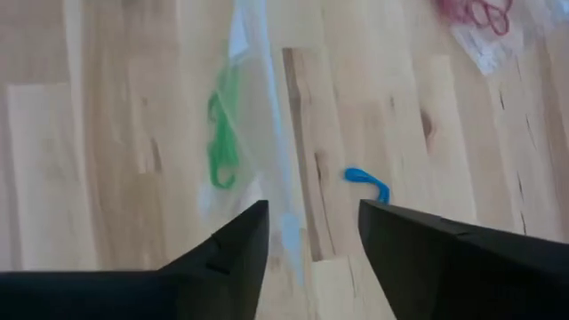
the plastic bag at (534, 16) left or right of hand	right
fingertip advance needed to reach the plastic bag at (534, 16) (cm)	26.4
